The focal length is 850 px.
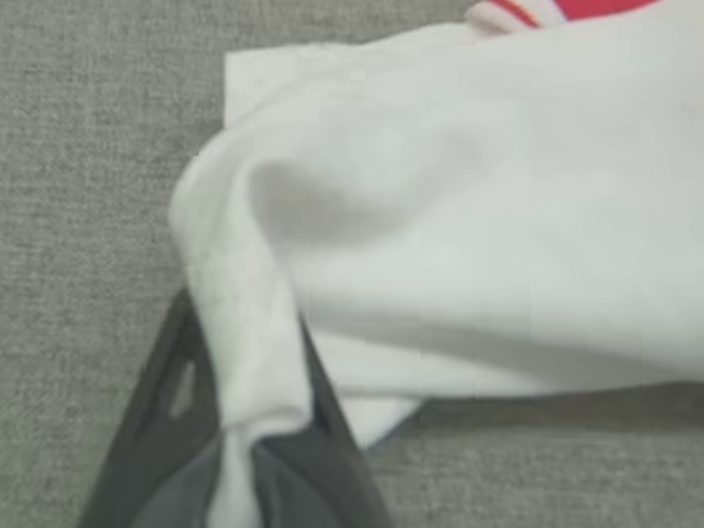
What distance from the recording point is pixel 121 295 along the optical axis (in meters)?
0.133

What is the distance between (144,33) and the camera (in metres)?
0.160

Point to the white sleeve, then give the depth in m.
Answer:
[474, 231], 0.119 m

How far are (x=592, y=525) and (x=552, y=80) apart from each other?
66 mm

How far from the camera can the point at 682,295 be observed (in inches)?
4.85

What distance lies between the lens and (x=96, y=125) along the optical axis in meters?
0.147

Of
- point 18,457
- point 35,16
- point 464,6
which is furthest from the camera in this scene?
point 464,6

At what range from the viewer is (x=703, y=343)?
0.410 feet

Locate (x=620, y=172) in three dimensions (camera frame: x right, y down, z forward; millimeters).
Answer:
(37, -13, 128)

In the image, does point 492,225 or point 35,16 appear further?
point 35,16

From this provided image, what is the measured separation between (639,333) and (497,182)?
0.028m

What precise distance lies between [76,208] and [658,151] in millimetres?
91

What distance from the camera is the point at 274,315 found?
3.35 inches

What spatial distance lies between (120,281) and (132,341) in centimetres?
1.1

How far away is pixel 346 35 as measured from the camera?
0.169 metres

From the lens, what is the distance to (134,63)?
0.156 meters

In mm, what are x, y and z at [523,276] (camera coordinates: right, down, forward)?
(22, 2, 119)

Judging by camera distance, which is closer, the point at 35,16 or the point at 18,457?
the point at 18,457
